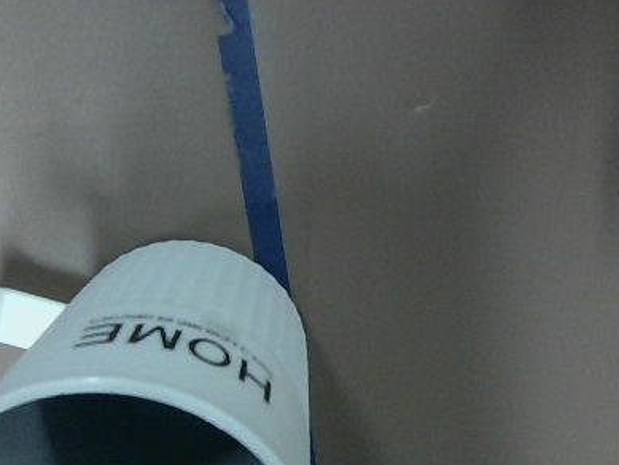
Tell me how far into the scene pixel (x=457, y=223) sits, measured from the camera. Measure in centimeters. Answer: 22.3 cm
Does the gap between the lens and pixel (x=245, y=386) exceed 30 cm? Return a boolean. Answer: false
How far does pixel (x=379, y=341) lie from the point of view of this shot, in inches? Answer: 9.3 in
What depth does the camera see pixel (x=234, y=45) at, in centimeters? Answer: 20.7 cm
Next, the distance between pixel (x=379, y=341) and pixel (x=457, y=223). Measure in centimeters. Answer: 4.6 cm
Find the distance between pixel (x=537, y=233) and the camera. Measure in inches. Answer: 8.8 in
